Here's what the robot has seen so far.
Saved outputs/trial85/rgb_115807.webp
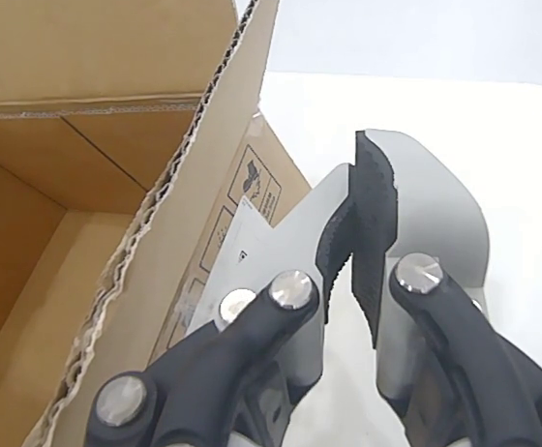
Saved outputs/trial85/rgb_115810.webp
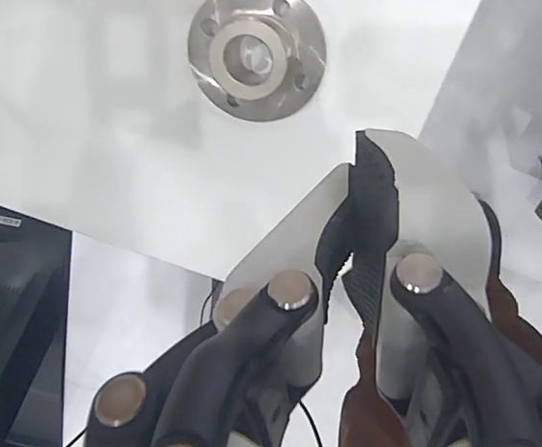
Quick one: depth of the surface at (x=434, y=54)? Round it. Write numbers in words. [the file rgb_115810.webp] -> seven inches
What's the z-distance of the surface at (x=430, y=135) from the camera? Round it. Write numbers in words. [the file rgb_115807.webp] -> fifteen inches
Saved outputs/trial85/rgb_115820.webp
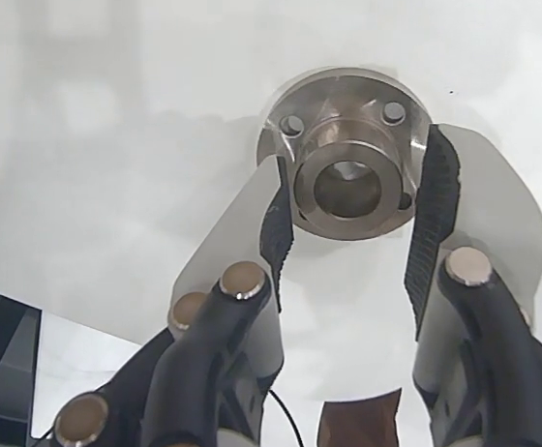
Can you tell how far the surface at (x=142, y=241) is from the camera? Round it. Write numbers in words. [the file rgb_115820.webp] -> seven inches
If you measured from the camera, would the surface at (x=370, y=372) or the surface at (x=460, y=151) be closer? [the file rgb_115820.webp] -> the surface at (x=460, y=151)
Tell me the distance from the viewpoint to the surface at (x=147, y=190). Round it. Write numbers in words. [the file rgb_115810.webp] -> nine inches
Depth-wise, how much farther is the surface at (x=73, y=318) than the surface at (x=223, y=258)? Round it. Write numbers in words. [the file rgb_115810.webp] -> sixteen inches
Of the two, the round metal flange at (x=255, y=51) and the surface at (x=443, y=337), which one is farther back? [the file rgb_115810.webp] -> the round metal flange at (x=255, y=51)
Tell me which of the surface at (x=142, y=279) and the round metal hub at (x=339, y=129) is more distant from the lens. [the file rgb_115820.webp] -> the surface at (x=142, y=279)
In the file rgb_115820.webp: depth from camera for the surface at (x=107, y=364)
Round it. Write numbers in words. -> twenty-five inches
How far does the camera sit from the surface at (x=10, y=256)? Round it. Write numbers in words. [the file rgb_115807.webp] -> nineteen inches
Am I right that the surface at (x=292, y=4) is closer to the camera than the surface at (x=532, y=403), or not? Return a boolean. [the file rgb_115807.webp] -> false
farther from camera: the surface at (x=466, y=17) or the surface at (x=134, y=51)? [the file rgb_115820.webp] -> the surface at (x=134, y=51)
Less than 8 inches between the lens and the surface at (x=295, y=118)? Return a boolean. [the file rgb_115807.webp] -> false
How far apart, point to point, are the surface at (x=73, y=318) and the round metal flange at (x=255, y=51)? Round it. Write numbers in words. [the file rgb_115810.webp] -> twenty-two inches
